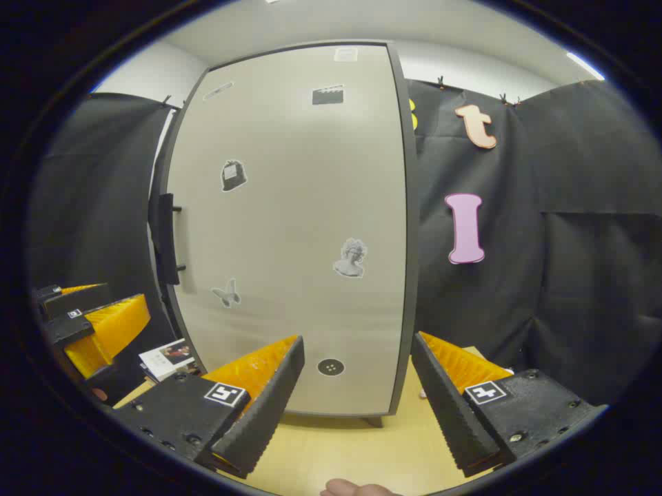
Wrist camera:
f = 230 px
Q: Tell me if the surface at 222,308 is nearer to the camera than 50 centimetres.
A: Yes.
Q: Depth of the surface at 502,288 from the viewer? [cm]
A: Approx. 66.6 centimetres.
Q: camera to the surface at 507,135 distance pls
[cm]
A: Approx. 62.7 centimetres.
